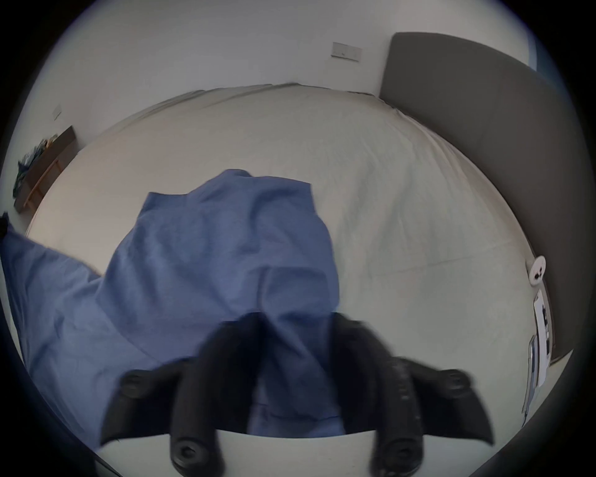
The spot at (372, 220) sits 155 mm from the camera.
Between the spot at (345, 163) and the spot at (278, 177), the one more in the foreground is the spot at (278, 177).
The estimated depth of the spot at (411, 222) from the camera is 161 mm.
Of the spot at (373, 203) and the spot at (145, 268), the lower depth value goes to the spot at (145, 268).
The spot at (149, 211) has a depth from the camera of 139 mm.
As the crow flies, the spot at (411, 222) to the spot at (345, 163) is 112 mm.
